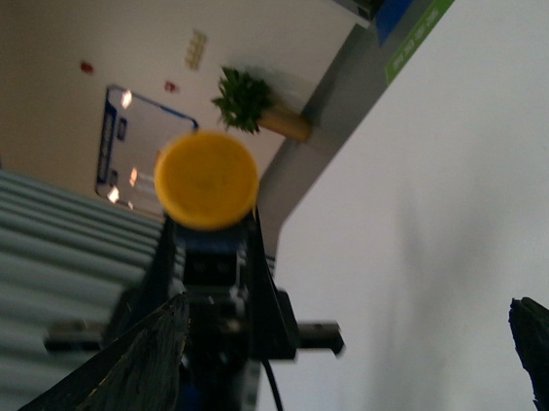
The yellow button is roughly 3.5 centimeters across.
By my estimate, the yellow button is 13.3 centimeters from the camera.
